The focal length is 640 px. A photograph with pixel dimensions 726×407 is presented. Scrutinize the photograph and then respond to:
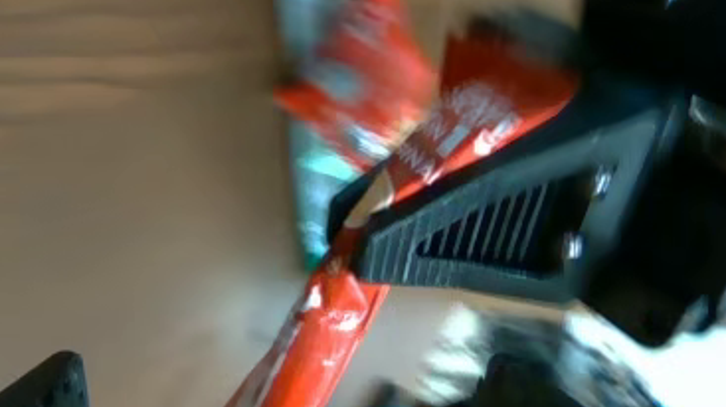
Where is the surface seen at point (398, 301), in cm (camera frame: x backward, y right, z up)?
(-78.6, 3.9, -11.5)

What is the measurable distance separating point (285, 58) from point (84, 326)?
0.29m

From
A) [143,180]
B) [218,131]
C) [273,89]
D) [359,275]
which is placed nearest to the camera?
[359,275]

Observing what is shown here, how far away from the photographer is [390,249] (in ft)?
0.48

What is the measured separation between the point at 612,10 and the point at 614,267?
69 millimetres

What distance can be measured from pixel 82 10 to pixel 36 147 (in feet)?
0.28

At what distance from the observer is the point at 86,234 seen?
1.156 ft

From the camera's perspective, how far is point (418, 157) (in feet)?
0.49

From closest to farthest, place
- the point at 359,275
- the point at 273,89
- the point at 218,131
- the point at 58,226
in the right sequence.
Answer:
the point at 359,275 < the point at 58,226 < the point at 218,131 < the point at 273,89

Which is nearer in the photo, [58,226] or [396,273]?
[396,273]

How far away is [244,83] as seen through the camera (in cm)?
49.1

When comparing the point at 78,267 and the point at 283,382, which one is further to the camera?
the point at 78,267

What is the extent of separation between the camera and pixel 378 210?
144 millimetres

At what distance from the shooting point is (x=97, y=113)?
357mm

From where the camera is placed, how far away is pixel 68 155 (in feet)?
1.11

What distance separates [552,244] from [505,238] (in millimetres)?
15

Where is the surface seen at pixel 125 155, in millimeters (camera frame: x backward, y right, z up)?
(-378, -146, 29)

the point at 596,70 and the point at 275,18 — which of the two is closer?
the point at 596,70

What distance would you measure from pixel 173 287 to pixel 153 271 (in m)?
0.02

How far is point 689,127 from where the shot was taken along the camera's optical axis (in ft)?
0.57

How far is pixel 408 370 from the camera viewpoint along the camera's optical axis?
2.694ft

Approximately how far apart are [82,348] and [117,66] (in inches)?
6.59

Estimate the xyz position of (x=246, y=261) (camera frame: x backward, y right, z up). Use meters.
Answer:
(-0.499, -0.092, -0.045)
